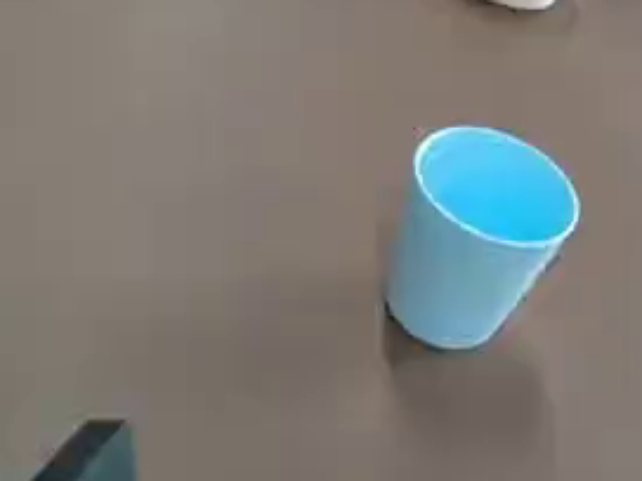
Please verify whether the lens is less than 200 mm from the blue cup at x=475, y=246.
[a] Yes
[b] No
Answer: [b]
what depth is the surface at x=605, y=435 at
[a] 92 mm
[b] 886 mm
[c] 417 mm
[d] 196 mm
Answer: [c]
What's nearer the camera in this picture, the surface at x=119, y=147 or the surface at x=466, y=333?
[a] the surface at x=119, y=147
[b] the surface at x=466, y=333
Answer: [b]
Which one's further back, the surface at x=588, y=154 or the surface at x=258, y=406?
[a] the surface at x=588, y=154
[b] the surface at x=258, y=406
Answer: [a]
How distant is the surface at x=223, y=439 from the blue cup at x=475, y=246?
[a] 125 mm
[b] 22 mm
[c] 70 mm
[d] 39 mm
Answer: [a]
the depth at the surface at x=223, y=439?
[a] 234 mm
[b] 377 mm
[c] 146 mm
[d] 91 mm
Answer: [b]
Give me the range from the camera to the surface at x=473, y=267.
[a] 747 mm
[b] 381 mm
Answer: [b]
